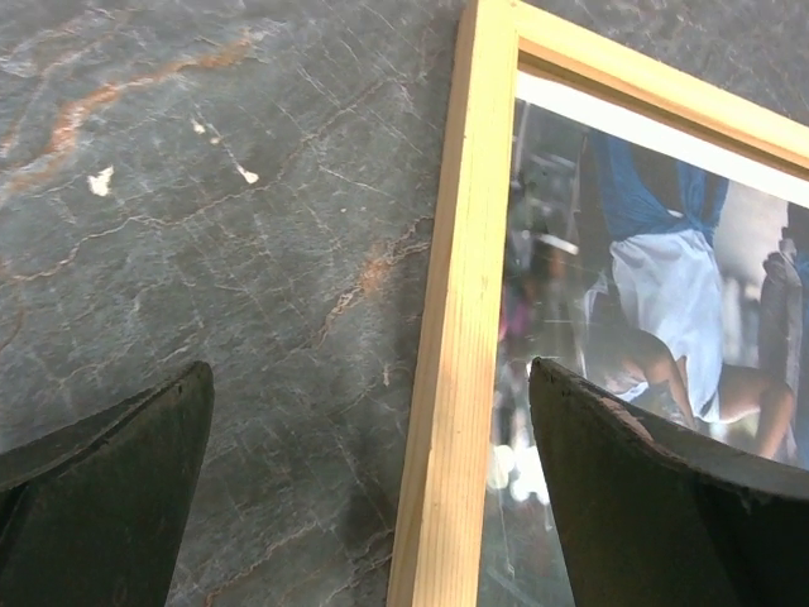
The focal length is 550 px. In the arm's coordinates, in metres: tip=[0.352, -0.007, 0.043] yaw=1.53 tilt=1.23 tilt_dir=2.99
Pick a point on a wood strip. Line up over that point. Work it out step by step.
Wood strip: pixel (444, 477)
Spot straight below the gripper: (340, 395)
Error right in the picture ≈ 0.029 m
Error up in the picture ≈ -0.027 m
Picture right, in the arm's axes = (cos(yaw), sin(yaw)) = (cos(1.53), sin(1.53)) = (0.041, 0.999)
Picture up, in the arm's axes = (-sin(yaw), cos(yaw)) = (-0.999, 0.041)
Move = error right * picture right + error up * picture up = 0.029 * (0.041, 0.999) + (-0.027) * (-0.999, 0.041) = (0.028, 0.028) m
New position = tip + move = (0.352, -0.007) + (0.028, 0.028) = (0.380, 0.021) m
Length of the move = sqrt(0.028^2 + 0.028^2) = 0.040 m
Lined up before moving (within 0.02 m)? 0.040 >= 0.02, so no
